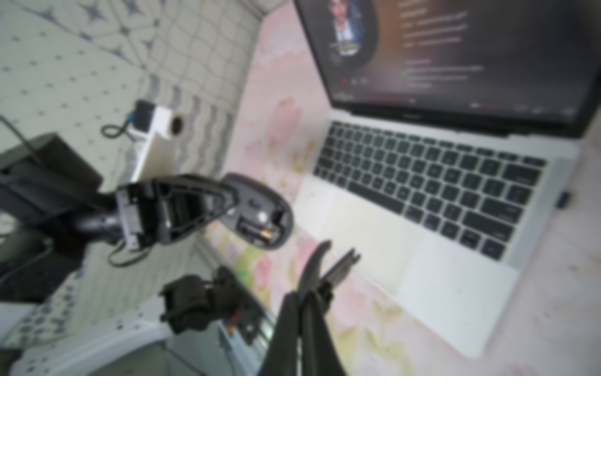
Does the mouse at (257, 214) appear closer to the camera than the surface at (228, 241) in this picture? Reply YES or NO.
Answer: YES.
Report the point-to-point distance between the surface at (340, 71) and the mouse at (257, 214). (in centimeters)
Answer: 24.0
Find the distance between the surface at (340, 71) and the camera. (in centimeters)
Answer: 32.1
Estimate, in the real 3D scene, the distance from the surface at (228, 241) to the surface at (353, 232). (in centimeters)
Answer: 38.9
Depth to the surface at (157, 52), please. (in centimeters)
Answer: 55.9
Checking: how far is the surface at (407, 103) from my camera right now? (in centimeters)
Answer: 28.1
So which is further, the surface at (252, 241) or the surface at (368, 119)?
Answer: surface at (368, 119)
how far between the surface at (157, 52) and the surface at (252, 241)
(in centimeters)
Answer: 60.3
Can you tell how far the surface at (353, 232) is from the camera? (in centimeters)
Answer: 32.0
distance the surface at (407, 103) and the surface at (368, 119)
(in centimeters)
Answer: 6.7
